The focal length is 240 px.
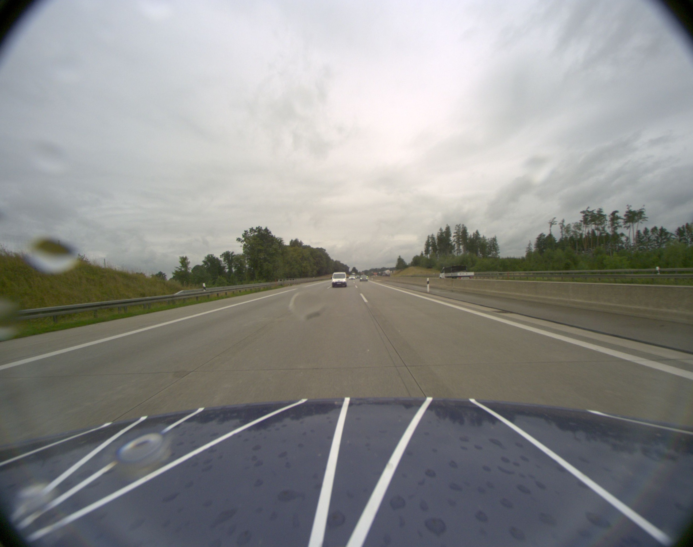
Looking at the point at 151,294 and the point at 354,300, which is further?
the point at 151,294

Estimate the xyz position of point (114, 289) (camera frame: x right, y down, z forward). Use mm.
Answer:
(-14777, 865, 15390)

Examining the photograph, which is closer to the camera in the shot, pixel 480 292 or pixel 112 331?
pixel 112 331

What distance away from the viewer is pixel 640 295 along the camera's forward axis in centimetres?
679

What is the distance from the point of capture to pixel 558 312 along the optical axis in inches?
358

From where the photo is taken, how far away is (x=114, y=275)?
55.0 feet

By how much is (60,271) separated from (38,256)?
147 centimetres

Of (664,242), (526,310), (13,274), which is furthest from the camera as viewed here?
(664,242)

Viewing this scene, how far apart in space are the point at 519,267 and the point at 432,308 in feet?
274

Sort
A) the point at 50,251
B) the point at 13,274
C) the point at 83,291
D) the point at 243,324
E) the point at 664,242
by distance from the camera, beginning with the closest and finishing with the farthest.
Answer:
the point at 243,324 < the point at 13,274 < the point at 83,291 < the point at 50,251 < the point at 664,242

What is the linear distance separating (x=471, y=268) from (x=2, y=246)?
39.2m

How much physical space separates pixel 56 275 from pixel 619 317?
81.7 ft

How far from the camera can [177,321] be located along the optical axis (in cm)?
971

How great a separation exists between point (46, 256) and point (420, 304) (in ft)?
73.4

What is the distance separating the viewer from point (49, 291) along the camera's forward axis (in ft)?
40.1

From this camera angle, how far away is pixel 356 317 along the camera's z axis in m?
9.17

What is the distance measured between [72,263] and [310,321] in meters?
18.0

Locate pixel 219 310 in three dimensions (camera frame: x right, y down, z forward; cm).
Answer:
(-652, 174, 1241)

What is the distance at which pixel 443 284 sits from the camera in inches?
827

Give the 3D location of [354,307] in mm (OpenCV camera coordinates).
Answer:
(319, 1556, 12005)

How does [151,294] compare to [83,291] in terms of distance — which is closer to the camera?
[83,291]

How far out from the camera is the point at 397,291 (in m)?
21.3

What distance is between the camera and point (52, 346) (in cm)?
651
